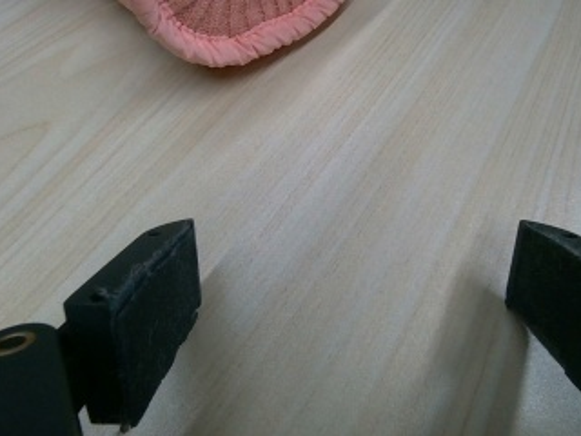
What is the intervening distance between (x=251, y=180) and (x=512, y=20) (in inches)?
4.94

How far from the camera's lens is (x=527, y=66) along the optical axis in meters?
0.14

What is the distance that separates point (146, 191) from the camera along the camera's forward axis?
0.12 m

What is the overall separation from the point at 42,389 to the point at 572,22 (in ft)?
0.66

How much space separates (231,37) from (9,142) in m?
0.08

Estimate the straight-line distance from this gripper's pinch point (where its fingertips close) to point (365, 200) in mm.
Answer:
14

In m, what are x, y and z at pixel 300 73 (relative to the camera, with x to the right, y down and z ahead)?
(0.004, -0.052, 0.143)

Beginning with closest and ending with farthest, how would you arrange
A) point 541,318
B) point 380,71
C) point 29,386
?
1. point 29,386
2. point 541,318
3. point 380,71

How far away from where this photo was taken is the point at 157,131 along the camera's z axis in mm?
134

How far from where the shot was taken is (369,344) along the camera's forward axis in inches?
3.86

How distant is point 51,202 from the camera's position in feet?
0.40

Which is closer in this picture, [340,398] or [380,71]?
[340,398]

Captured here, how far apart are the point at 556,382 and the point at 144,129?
14.0 centimetres

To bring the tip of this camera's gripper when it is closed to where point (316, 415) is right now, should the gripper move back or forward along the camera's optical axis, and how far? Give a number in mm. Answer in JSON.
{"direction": "back", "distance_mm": 21}

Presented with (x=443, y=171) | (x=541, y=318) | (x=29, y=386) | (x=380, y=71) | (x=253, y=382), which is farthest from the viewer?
(x=380, y=71)

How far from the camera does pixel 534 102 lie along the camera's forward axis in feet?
0.43

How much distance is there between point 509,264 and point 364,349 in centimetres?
4.8

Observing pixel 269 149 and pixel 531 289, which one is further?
pixel 269 149

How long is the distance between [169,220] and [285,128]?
0.05 metres

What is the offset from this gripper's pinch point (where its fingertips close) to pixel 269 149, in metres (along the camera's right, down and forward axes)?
(-0.025, -0.029, 0.015)

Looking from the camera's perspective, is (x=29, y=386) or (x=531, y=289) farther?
(x=531, y=289)

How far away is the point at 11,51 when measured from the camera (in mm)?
156

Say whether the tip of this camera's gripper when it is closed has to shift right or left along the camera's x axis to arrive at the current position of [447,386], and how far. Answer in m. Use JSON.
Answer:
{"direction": "right", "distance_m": 0.020}

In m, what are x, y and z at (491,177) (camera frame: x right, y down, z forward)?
(0.063, -0.013, 0.118)

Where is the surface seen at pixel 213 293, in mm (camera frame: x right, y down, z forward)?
(-20, 20, 107)

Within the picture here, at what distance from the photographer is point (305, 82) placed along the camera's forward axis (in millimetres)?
141

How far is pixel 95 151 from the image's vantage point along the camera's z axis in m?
0.13
